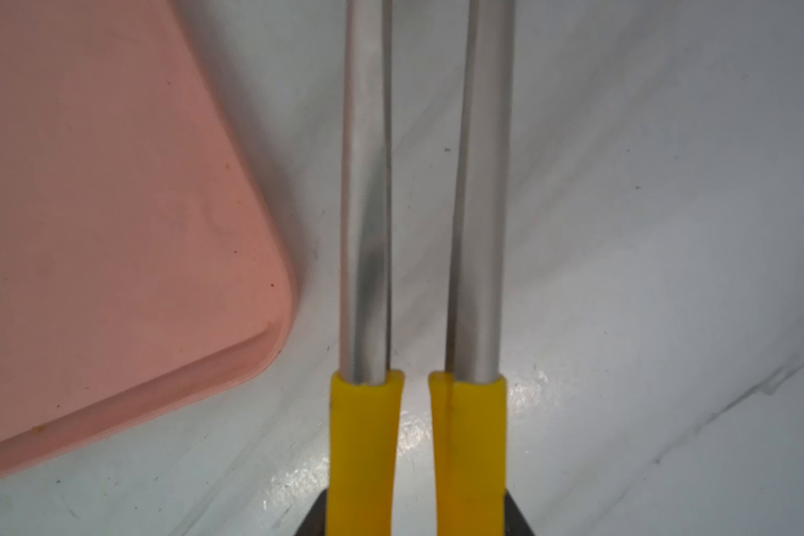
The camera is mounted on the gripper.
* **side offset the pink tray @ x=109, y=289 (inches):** 4.6 left
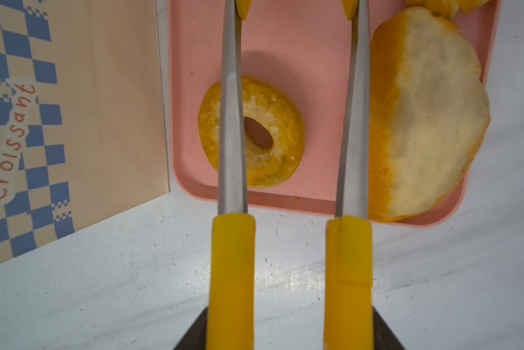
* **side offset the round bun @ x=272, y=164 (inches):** 0.6 left
